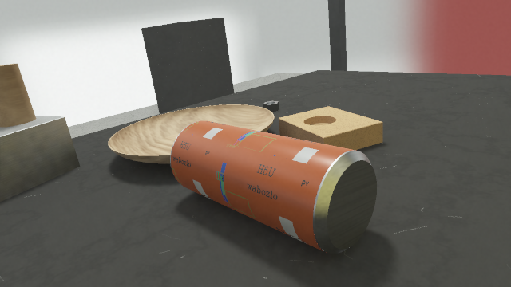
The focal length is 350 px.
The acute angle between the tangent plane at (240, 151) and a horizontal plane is 35 deg.
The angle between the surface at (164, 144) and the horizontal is 0 deg.
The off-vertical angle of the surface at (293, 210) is 9 deg.
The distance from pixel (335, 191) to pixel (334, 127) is 6 inches.
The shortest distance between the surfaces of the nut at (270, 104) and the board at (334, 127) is 4 inches.
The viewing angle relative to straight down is 71 deg.
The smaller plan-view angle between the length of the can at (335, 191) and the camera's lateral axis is 46 deg.
